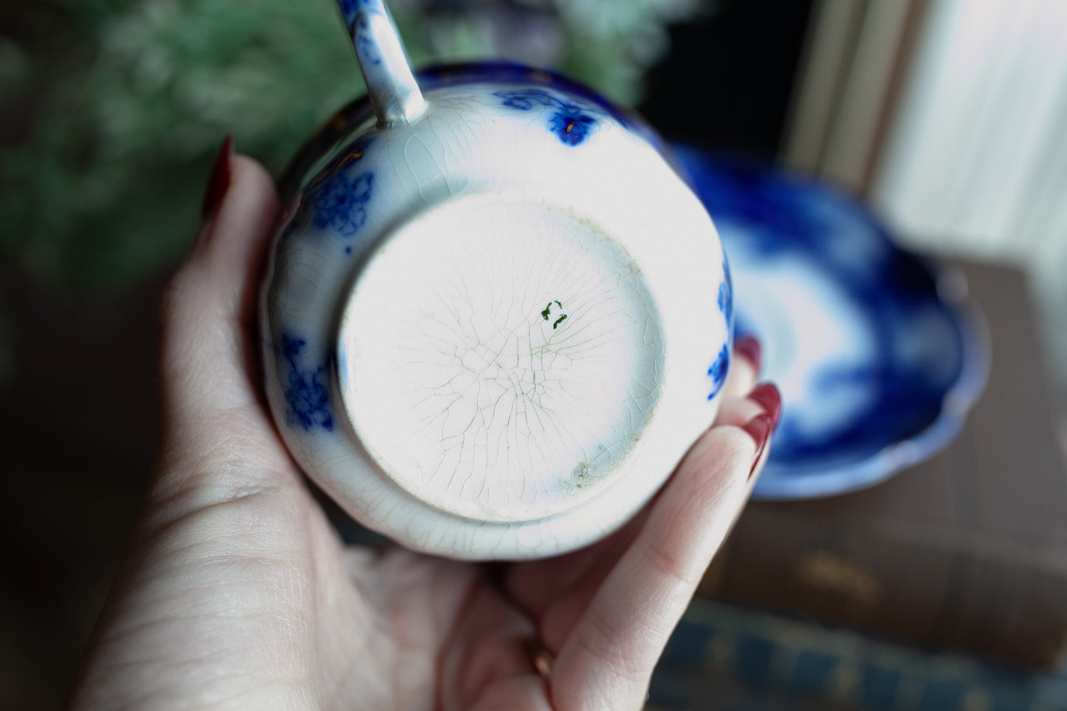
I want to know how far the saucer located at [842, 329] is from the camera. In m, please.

~0.347 m.

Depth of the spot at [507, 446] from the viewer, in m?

~0.207 m.

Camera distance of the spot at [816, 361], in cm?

~33.7 cm.

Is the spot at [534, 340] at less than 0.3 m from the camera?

Yes.

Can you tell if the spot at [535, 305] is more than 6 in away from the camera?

Yes.

